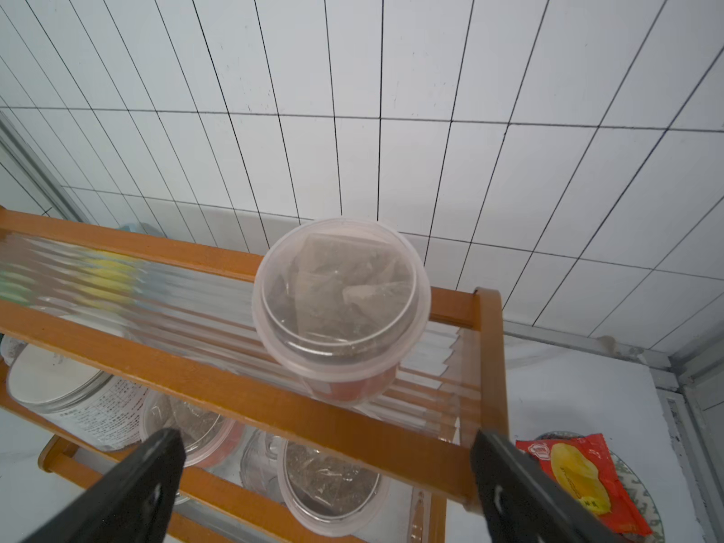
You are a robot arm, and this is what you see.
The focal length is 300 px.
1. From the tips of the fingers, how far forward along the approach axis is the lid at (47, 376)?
4 inches.
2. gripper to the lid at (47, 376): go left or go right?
Left.
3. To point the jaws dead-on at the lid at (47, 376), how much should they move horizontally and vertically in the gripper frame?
8 inches left, 3 inches down.
